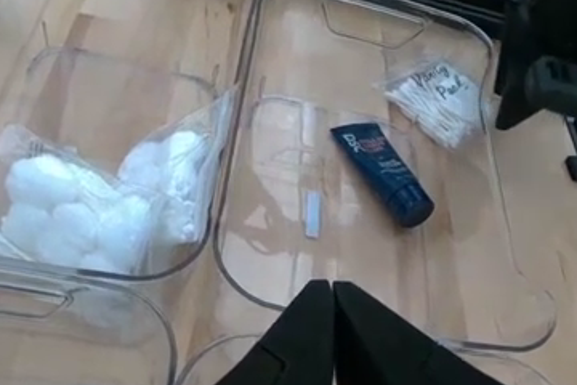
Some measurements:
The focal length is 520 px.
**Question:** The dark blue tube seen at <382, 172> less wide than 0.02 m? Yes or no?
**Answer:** no

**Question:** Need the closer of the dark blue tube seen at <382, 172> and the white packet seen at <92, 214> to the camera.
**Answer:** the white packet

